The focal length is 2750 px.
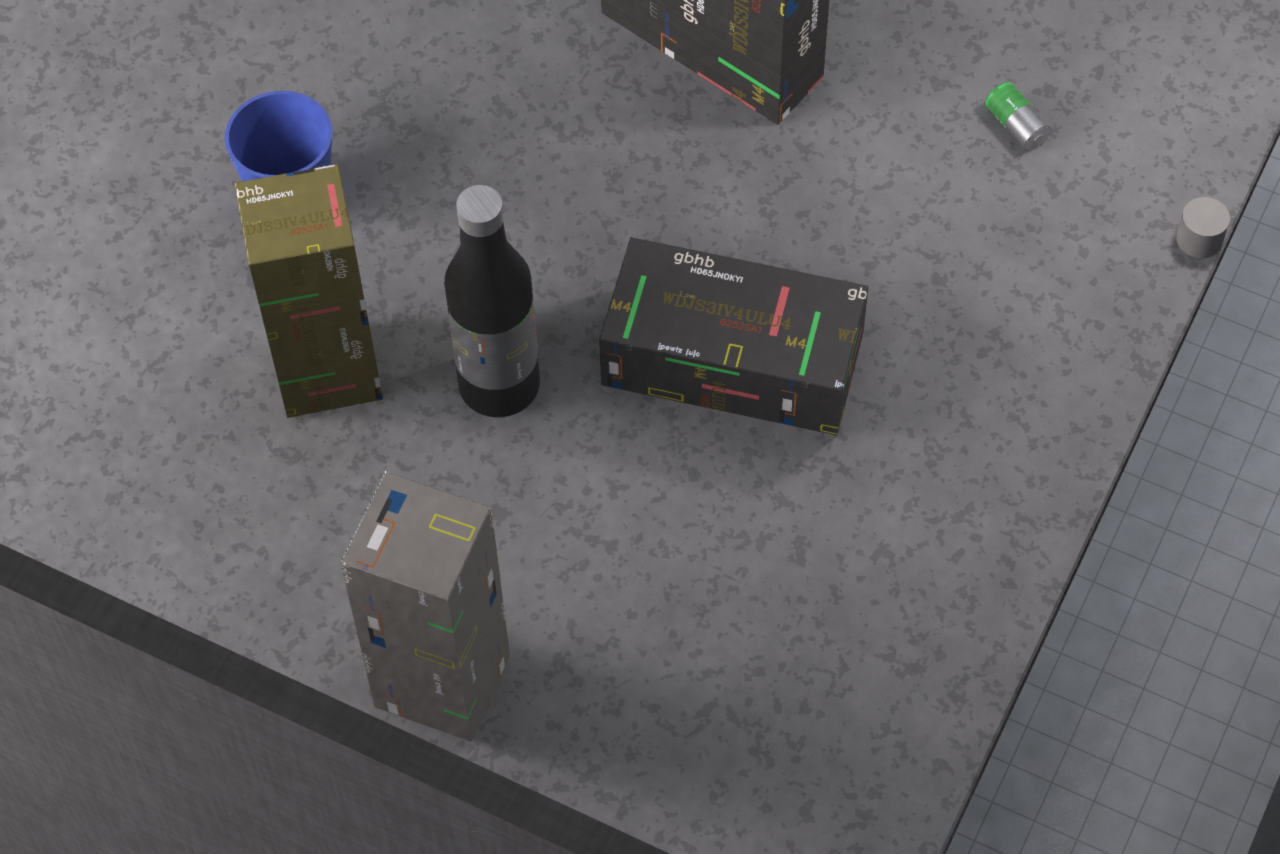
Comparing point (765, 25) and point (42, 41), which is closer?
point (765, 25)

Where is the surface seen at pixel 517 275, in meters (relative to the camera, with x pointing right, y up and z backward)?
(-0.083, 0.103, -1.870)

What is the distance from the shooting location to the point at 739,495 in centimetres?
196.2

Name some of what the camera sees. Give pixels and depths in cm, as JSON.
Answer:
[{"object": "battery", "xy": [1018, 116], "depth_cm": 209.2}]

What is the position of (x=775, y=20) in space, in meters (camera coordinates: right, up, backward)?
(0.099, 0.298, -2.014)

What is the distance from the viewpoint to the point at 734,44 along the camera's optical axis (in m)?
2.077

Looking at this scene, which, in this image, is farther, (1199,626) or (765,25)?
(1199,626)

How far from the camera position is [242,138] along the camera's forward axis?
6.701ft

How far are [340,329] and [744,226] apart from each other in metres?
0.341

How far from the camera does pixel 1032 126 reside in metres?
2.086

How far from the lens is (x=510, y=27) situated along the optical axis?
2171 mm

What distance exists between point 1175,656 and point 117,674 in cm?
164.3

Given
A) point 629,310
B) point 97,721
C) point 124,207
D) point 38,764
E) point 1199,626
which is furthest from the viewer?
point 1199,626

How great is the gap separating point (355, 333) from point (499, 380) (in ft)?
0.356

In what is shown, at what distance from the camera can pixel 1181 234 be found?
205.0cm

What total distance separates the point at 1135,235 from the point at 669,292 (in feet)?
1.207

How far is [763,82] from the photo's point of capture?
82.23 inches

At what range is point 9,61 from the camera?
216.0 centimetres
